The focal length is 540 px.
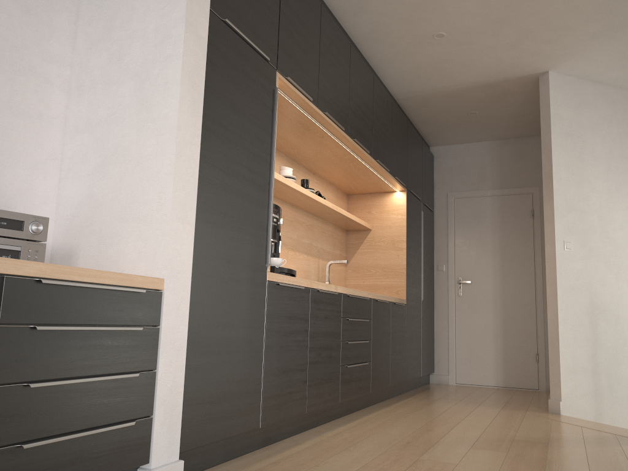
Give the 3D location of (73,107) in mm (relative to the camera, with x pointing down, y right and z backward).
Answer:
(-547, -1025, -2315)

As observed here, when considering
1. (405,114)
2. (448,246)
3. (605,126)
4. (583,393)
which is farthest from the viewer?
(448,246)

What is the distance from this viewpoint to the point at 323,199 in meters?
4.18

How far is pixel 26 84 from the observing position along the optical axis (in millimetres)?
2155

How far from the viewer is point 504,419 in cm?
373

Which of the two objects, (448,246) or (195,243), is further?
(448,246)

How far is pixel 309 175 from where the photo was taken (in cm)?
457

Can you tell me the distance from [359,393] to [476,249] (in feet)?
9.27

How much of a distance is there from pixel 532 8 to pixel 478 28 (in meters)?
0.38

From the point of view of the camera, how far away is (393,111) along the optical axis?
15.9 feet

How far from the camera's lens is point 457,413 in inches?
155

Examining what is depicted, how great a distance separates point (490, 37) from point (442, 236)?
2.67 metres

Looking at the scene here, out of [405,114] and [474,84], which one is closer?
[474,84]

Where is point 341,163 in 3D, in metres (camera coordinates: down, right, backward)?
(-0.58, 0.22, -4.35)

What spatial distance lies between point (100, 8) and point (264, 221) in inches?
46.1

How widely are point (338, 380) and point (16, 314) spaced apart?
2.33 m

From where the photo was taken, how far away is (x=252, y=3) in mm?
2618

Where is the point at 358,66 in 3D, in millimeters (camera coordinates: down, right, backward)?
(-1247, 328, -4013)

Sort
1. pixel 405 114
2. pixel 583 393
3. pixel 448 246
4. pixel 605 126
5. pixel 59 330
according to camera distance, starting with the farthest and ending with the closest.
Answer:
pixel 448 246 → pixel 405 114 → pixel 605 126 → pixel 583 393 → pixel 59 330

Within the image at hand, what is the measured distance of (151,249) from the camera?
2016mm

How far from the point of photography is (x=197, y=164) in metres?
2.16

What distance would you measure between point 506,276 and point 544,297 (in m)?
0.43

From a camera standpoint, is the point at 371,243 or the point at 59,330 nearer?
the point at 59,330
